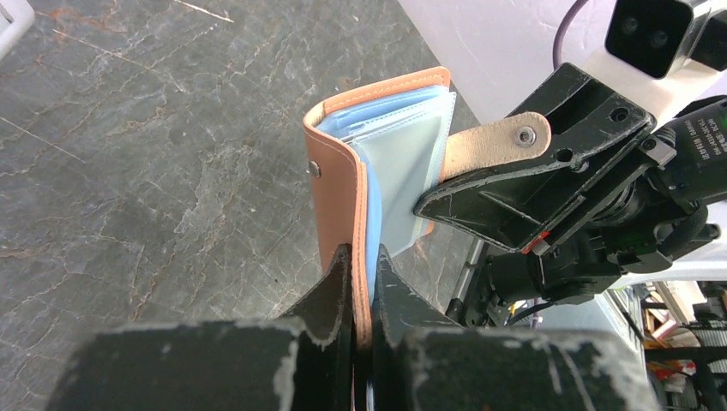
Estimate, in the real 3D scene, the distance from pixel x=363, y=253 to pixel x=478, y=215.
12.2 cm
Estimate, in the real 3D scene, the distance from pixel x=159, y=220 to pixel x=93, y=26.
14.6 cm
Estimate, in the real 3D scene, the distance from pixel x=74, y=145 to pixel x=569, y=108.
29.4 cm
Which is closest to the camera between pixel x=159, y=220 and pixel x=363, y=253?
pixel x=363, y=253
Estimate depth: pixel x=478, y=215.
20.7 cm
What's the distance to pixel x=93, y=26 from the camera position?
25.6 cm
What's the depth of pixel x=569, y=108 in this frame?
20.5 cm
